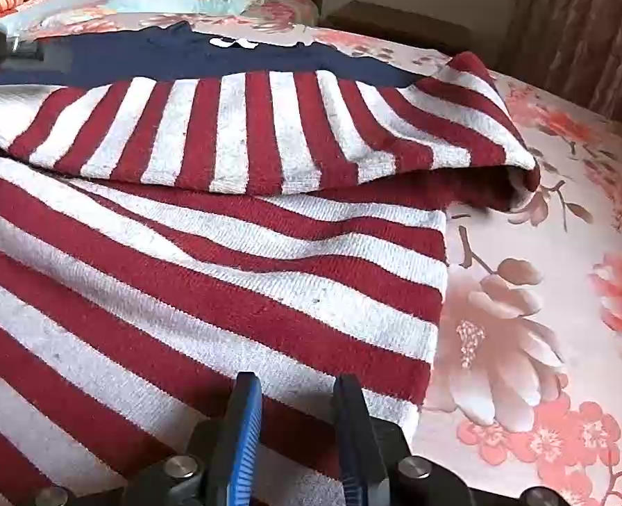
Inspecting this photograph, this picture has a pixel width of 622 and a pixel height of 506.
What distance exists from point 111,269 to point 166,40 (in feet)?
0.935

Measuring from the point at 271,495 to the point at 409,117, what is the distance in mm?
207

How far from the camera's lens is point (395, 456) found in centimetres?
8.2

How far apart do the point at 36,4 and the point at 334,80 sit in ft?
3.826

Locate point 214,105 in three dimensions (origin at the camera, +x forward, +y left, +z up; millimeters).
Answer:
(232, 55, 85)

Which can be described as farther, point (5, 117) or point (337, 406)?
point (5, 117)

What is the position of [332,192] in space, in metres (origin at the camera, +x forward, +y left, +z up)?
(0.197, -0.010, 0.028)

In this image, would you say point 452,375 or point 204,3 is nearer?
point 452,375

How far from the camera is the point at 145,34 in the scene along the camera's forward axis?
35.9cm

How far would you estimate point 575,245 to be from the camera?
0.204 metres

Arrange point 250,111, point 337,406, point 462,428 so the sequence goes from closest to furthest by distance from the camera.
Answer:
1. point 337,406
2. point 462,428
3. point 250,111

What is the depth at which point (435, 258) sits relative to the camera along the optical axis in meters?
0.166

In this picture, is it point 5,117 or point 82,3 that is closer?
point 5,117

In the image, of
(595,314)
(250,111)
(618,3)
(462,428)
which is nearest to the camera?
(462,428)

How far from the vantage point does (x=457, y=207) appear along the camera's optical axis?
21.2 cm

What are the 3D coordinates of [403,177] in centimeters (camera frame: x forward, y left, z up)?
(20.7, -4.6, 3.7)

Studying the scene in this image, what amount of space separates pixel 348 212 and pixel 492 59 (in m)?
1.601

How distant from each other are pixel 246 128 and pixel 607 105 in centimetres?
50.1

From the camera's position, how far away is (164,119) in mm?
220

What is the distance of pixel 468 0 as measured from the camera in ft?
4.374

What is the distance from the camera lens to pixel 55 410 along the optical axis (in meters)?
0.111

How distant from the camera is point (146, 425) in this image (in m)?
0.113

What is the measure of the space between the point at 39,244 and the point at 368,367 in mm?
134
